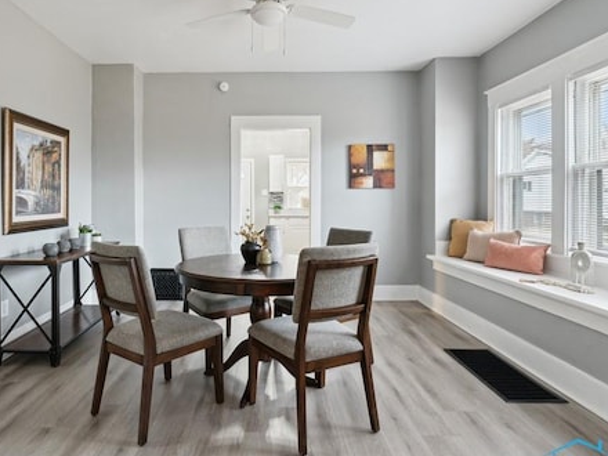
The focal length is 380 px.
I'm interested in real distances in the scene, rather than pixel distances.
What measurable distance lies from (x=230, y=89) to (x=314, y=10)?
2.17m

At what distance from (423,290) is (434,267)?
0.41 m

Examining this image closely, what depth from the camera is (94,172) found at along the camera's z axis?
13.2 ft

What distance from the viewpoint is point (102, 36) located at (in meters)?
3.25

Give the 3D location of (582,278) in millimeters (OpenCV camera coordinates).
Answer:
(1797, 320, 2791)

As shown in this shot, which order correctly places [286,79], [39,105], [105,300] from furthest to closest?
[286,79] → [39,105] → [105,300]

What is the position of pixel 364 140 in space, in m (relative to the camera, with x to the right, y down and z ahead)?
(0.69, -1.06, 4.65)

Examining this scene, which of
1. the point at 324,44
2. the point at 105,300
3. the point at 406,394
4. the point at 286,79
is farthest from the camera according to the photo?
the point at 286,79

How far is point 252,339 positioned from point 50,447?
1.11m

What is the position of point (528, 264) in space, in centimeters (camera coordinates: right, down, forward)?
(177, 28, 336)

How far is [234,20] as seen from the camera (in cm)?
305

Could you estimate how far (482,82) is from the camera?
417 centimetres

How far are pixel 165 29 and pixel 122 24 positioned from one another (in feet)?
1.18

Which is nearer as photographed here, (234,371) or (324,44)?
(234,371)

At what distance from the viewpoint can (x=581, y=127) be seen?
3.07 metres

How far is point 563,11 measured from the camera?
10.1ft

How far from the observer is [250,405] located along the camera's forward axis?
2246 millimetres

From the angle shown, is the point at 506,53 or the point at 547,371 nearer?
the point at 547,371

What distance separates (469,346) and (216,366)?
7.30ft

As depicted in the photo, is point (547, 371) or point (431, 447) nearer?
point (431, 447)

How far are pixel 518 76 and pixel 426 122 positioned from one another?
109 centimetres

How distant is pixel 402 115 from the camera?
4.67 m

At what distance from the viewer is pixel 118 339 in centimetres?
198
